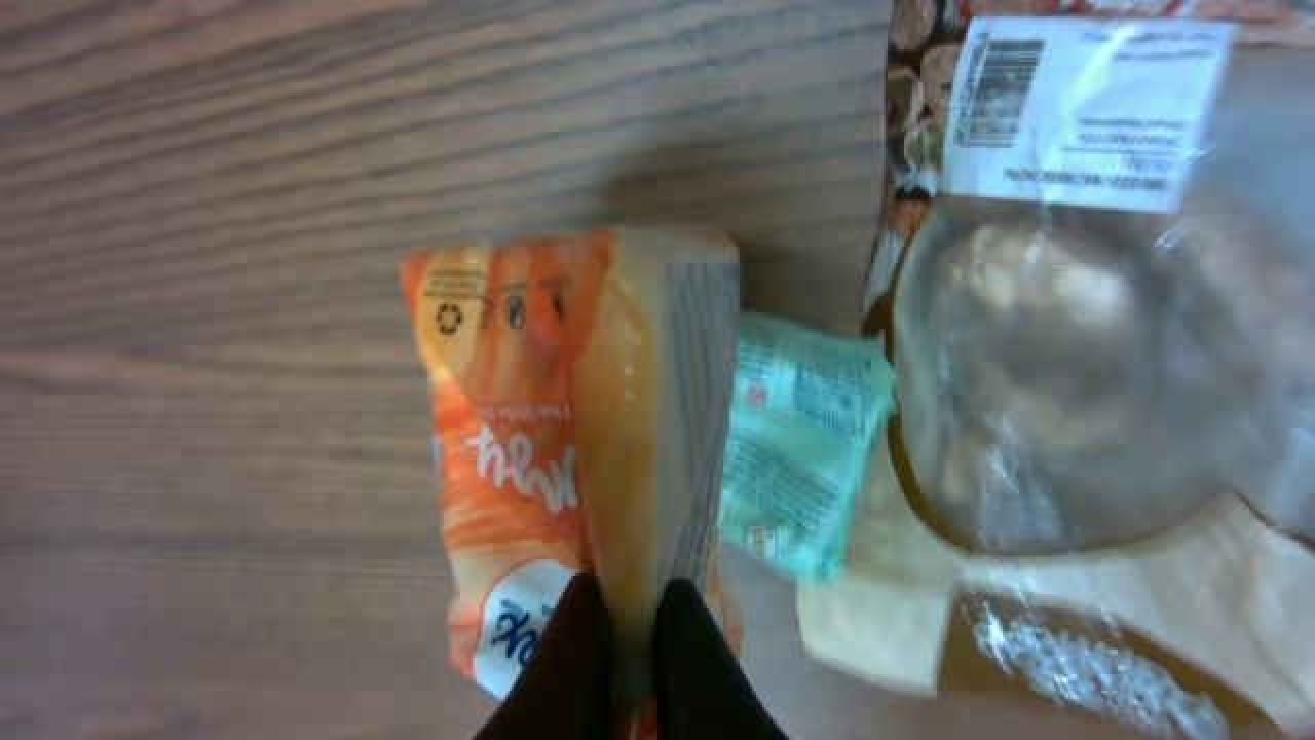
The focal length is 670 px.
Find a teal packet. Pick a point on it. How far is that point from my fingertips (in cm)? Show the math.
Where the fingertips would meet: pixel (650, 612), depth ≈ 9.5 cm
Teal packet: pixel (814, 379), depth ≈ 17.9 cm
Ahead = object depth − fingertip depth = 17.9 − 9.5 = 8.4 cm
Right of the fingertips ≈ 4.4 cm
Down from the fingertips ≈ -3.2 cm
Straight-line distance = √(ahead² + right² + down²) = √(8.4² + 4.4² + (-3.2)²) = 10.0 cm
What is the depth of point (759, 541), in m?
0.195
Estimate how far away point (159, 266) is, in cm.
21.7
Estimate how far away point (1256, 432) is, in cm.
12.5
